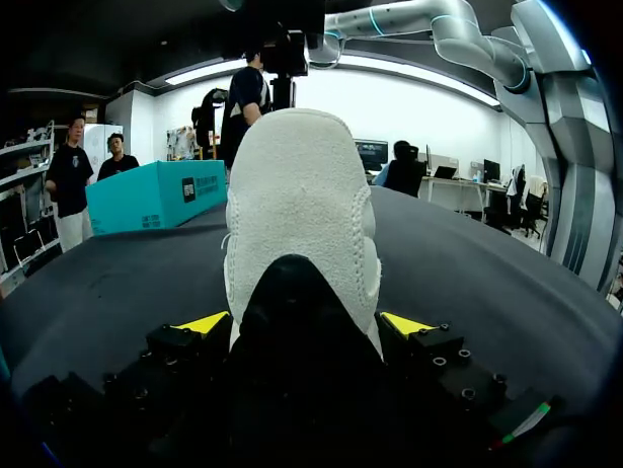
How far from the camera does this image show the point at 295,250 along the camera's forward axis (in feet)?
0.23

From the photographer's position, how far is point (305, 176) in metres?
0.07

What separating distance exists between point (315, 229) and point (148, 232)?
1.351ft

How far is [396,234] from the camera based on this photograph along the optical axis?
30.6 centimetres

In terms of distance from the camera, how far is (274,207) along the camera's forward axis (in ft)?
0.24

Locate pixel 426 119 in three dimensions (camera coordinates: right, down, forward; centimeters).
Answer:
(195.3, -193.5, 284.2)

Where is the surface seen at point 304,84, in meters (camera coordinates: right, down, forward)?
(-0.093, -2.254, 2.657)

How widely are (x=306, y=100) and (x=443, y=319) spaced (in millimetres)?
3327

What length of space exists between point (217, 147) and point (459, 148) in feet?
13.05

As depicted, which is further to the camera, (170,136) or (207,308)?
(170,136)

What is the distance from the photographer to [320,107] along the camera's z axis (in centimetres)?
278.8

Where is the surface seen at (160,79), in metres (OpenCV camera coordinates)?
(-2.492, -2.599, 2.169)

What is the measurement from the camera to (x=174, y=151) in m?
2.83

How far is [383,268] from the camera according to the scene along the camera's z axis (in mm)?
206

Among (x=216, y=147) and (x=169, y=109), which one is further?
(x=169, y=109)

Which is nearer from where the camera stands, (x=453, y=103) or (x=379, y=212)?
(x=379, y=212)

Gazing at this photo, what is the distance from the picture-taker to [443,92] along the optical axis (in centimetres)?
266.9

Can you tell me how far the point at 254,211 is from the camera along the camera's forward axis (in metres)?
0.07

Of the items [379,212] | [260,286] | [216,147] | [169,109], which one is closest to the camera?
[260,286]

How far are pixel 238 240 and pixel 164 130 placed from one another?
403.9 centimetres

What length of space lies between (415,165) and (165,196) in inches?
85.36

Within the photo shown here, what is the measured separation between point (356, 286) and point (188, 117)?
3829 millimetres

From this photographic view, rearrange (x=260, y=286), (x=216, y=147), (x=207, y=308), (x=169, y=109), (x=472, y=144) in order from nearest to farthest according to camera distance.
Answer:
(x=260, y=286)
(x=207, y=308)
(x=216, y=147)
(x=169, y=109)
(x=472, y=144)
